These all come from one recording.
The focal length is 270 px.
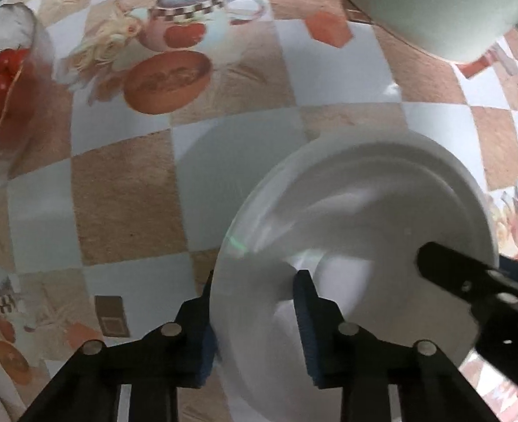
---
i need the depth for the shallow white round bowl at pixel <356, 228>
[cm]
roughly 14.0 centimeters
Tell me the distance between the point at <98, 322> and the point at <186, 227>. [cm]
roughly 10.1 centimeters
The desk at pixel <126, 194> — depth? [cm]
roughly 15.6 centimeters
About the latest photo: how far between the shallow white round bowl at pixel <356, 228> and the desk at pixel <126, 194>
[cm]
roughly 14.0 centimeters
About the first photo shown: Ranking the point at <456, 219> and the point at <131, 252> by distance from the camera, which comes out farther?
the point at <131, 252>
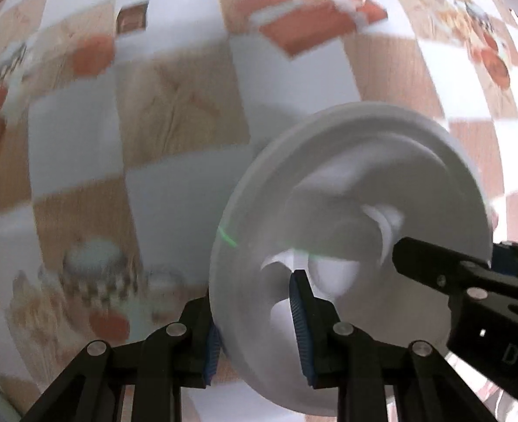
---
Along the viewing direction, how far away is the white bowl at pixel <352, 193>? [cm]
roughly 12.6 centimeters
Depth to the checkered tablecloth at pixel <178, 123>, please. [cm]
roughly 12.8 centimeters
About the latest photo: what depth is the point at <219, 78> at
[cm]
roughly 13.0 centimeters
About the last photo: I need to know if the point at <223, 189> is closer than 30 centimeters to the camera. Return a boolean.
true
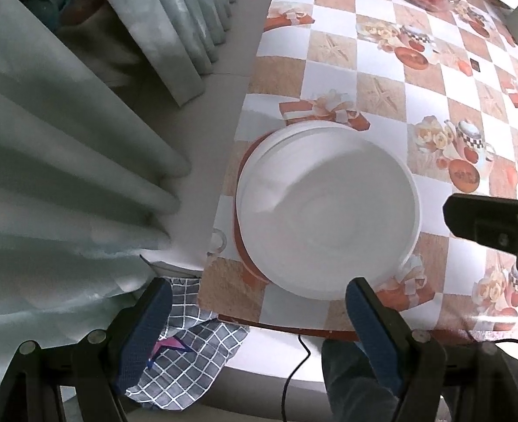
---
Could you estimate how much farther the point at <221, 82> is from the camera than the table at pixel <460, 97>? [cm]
roughly 67.6 centimeters
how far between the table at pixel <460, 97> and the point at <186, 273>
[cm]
roughly 87.9 centimeters
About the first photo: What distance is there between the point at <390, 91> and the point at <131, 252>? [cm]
roughly 20.9 centimeters
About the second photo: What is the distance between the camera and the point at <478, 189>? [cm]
roughly 9.9 centimeters
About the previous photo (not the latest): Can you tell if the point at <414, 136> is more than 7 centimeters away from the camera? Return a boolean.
true
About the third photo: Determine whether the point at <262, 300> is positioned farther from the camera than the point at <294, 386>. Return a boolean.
false
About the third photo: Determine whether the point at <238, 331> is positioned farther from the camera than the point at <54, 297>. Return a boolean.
true
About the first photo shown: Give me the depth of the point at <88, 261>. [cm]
roughly 15.6 centimeters
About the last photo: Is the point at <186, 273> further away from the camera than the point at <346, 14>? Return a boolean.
true
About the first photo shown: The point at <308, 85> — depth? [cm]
roughly 16.0 centimeters
